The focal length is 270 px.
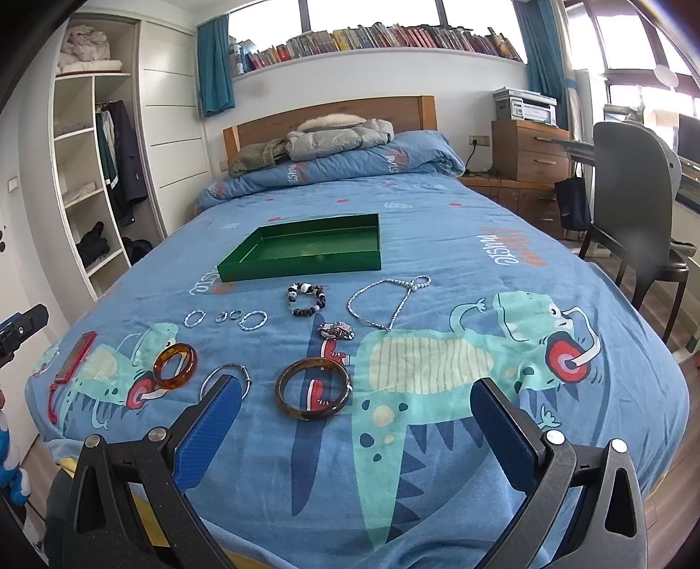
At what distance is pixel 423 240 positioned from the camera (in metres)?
0.524

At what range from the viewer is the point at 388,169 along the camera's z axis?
1.328 m

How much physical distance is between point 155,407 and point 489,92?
7.844 feet

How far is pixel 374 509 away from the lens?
160 mm

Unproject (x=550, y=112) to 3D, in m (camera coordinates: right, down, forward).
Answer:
(1.359, -1.310, 1.171)

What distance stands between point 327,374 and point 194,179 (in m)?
2.046

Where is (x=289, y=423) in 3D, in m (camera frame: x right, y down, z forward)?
(-0.062, 0.115, 0.226)

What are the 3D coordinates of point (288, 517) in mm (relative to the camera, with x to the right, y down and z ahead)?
(-54, 173, 157)

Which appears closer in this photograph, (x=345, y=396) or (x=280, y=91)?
(x=345, y=396)

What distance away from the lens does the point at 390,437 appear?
0.674ft

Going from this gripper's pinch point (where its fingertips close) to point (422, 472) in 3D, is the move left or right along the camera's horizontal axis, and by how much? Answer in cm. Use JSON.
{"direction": "right", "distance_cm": 5.1}

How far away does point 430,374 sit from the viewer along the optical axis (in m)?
0.251

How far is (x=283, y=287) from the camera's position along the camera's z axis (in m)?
0.423

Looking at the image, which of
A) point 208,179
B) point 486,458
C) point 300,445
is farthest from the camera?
point 208,179

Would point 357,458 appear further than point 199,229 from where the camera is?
No

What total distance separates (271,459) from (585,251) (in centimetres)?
129.0

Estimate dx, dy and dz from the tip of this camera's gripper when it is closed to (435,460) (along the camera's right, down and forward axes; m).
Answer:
(0.063, 0.094, 0.054)

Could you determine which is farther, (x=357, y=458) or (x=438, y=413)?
(x=438, y=413)

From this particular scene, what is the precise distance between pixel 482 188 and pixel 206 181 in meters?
2.040

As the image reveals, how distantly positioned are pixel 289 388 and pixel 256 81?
7.232 ft

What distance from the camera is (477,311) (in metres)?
0.314

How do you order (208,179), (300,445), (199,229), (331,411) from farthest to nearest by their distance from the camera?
1. (208,179)
2. (199,229)
3. (331,411)
4. (300,445)

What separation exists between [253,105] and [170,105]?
2.133ft

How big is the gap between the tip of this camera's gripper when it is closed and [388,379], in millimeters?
136

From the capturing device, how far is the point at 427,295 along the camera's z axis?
1.184 feet

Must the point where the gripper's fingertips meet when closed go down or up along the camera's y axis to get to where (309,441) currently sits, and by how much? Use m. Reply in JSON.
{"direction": "down", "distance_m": 0.087}

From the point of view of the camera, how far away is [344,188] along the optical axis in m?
1.116
